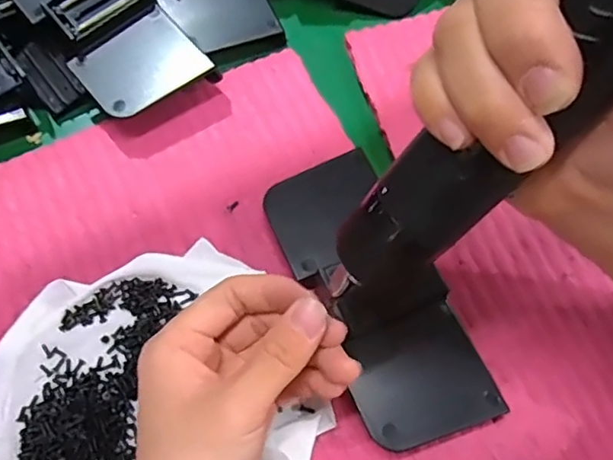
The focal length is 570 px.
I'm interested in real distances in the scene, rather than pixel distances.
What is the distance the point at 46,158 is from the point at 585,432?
0.348 metres

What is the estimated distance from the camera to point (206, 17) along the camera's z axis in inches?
15.27

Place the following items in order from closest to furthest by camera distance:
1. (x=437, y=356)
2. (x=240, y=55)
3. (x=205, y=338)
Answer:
(x=205, y=338) → (x=437, y=356) → (x=240, y=55)

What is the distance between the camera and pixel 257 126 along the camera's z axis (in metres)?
0.372

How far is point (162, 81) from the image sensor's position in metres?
0.355

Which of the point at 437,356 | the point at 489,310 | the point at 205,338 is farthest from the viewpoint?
the point at 489,310

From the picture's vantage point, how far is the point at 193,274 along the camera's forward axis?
0.325m

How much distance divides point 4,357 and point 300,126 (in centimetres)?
21.9

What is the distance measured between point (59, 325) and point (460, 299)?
224mm

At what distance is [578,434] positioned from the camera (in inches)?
11.94

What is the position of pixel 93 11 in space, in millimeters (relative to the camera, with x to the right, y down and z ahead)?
(-135, -138, 361)

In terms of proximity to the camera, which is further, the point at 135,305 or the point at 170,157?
the point at 170,157

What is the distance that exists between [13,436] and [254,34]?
11.12 inches

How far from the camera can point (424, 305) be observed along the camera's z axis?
12.02 inches

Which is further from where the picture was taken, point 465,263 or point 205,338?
point 465,263

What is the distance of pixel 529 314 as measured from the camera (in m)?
0.329

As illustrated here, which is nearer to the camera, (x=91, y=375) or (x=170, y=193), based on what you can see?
(x=91, y=375)

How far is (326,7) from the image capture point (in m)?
0.417

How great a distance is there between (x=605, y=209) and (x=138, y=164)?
266 mm

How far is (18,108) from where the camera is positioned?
358mm

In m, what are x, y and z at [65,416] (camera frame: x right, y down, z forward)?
(-0.121, 0.093, 0.283)

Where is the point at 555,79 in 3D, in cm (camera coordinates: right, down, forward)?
(6.1, -3.7, 14.3)

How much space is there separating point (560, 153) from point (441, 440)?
0.583 feet
